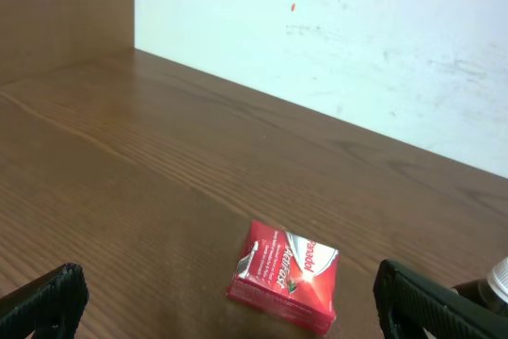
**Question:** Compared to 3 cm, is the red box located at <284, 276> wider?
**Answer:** Yes

